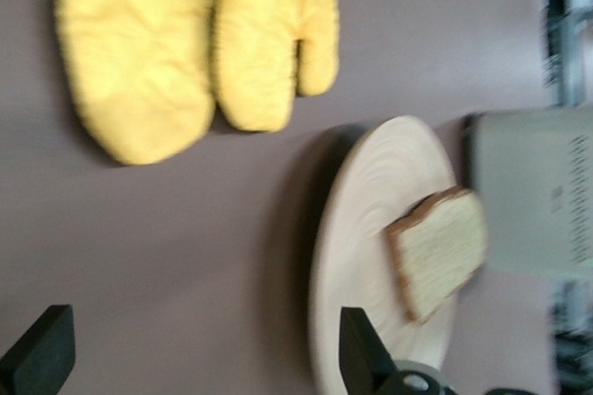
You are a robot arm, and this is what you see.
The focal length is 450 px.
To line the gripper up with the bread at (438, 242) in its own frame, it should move 226 millimeters to the right and 49 millimeters down.
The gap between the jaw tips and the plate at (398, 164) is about 340 millimeters.
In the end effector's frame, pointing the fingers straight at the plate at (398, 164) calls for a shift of 173 millimeters to the right and 36 millimeters up.
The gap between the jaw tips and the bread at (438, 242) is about 386 millimeters.
